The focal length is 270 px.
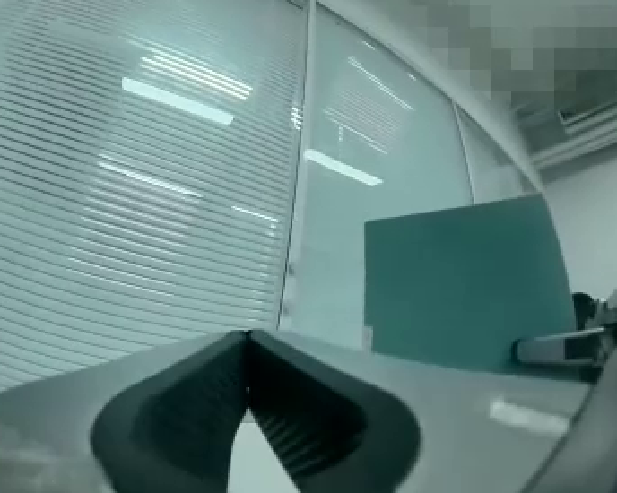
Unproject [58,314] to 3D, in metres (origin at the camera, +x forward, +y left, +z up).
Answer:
(0.372, 0.447, -0.154)

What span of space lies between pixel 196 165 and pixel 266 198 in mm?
190

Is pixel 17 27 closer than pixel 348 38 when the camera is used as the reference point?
Yes

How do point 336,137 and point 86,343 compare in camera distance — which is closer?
point 86,343

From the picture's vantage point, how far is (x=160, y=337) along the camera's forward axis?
0.491 metres

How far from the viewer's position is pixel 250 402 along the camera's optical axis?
0.359 ft

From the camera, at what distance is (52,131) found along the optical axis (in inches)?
14.25

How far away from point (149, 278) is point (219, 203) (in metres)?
0.227

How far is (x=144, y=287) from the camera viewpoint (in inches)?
18.80

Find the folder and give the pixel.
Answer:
(465, 285)

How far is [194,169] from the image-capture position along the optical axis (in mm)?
553

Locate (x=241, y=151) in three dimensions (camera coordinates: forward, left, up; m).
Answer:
(0.626, 0.161, 0.234)

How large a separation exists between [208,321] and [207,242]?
170 mm

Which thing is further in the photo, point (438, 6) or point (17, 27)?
point (438, 6)

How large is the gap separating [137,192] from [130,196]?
1.7 centimetres

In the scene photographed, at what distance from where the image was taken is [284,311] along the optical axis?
650 millimetres

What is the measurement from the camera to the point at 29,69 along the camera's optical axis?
0.311 m

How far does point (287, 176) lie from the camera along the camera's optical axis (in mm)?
697
